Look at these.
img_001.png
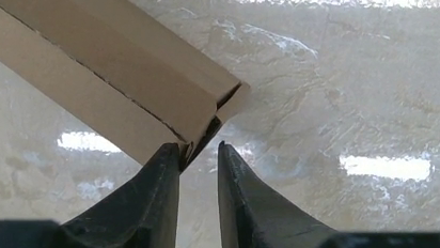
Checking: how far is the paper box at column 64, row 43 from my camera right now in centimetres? About 16.6 cm
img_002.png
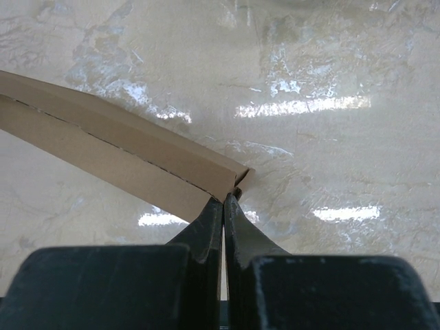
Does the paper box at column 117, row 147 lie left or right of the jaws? Left
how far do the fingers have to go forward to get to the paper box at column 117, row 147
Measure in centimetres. About 3.0 cm
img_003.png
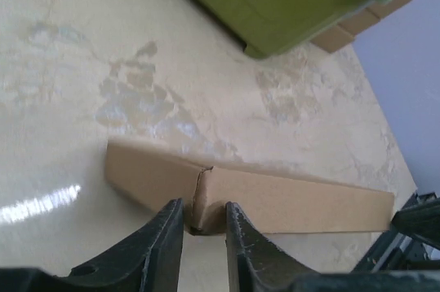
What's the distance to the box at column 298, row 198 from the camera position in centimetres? About 18.7 cm
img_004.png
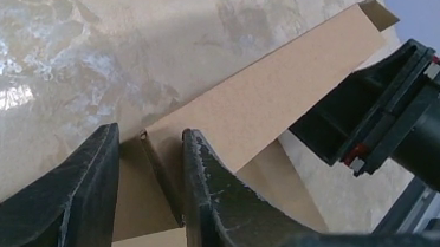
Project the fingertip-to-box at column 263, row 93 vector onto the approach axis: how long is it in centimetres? About 3.5 cm
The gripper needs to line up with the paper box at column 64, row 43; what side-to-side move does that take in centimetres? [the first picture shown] 5.3 cm left
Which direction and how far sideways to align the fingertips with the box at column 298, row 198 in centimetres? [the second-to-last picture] 5.3 cm right
